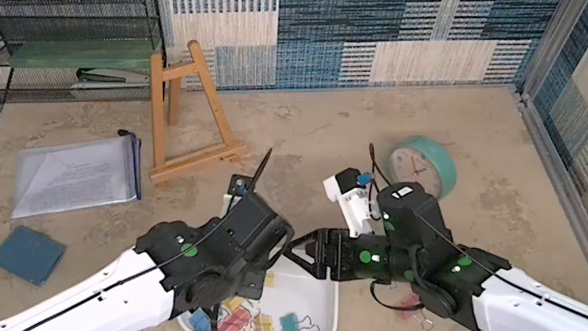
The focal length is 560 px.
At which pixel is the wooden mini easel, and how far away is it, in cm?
(190, 130), 116.9 cm
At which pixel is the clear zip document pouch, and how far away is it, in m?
(52, 180), 1.081 m
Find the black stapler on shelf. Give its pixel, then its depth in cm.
(86, 73), 112.1 cm
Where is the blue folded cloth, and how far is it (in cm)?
(25, 249), 97.8 cm
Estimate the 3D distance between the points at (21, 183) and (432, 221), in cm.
78.0
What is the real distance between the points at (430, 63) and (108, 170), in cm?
71.7
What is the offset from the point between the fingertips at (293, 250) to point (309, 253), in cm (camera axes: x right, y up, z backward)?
2.5, -0.7, -1.6
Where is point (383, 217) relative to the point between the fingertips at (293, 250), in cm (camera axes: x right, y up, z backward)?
9.1, 6.7, 14.8
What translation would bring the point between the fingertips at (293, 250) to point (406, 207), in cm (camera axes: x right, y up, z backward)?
11.1, 8.1, 17.4
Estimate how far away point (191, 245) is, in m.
0.546
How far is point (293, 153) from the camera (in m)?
1.123
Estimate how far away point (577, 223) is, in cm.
106.0
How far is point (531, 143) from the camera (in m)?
1.146
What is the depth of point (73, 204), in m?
1.038
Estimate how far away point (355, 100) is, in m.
1.222
